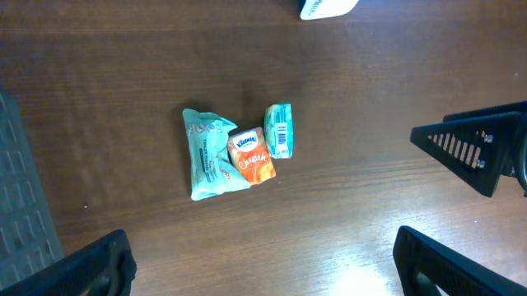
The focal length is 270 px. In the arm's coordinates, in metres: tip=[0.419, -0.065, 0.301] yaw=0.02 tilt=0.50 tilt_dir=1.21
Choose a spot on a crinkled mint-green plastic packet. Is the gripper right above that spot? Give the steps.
Crinkled mint-green plastic packet: at (218, 179)
Going straight down, the gripper lands at: (223, 174)
Error right in the picture ≈ -0.006 m
Error up in the picture ≈ -0.007 m
Picture right, in the arm's axes = (cos(yaw), sin(yaw)) = (cos(0.02), sin(0.02)) = (1.000, 0.020)
Picture up, in the arm's axes = (-sin(yaw), cos(yaw)) = (-0.020, 1.000)
Move = error right × picture right + error up × picture up = -0.006 × (1.000, 0.020) + (-0.007) × (-0.020, 1.000) = (-0.006, -0.007) m
Goal = tip + move = (0.419, -0.065) + (-0.006, -0.007) = (0.413, -0.072) m
Distance to move = √((-0.006)² + (-0.007)²) = 0.009 m
Lined up (within 0.02 m)? 0.009 < 0.02, so yes
